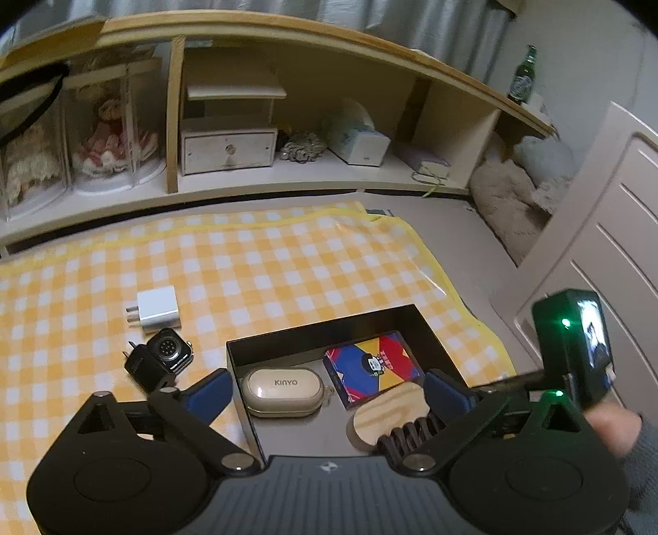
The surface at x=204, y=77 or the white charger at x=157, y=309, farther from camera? surface at x=204, y=77
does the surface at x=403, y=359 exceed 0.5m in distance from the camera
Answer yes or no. no
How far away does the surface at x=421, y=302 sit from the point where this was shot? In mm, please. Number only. 414
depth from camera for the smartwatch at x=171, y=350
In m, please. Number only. 0.267
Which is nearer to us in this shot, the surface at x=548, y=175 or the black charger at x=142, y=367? black charger at x=142, y=367
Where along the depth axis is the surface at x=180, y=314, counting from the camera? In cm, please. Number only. 30.5
